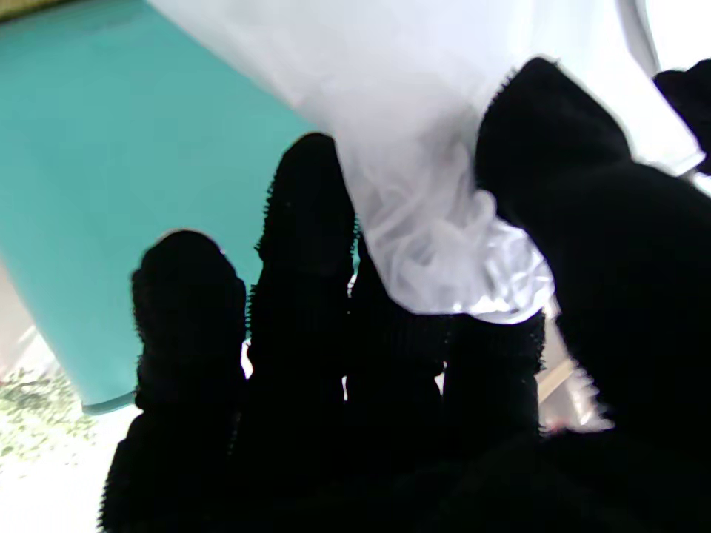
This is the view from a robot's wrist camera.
Measured from the camera, pixel (208, 55) is 17.1 cm away.
Measured from the camera, pixel (28, 280) is 16.6 cm away.
Measured from the camera, pixel (49, 41) is 15.4 cm away.
Measured from the camera, pixel (240, 203) is 17.6 cm away.
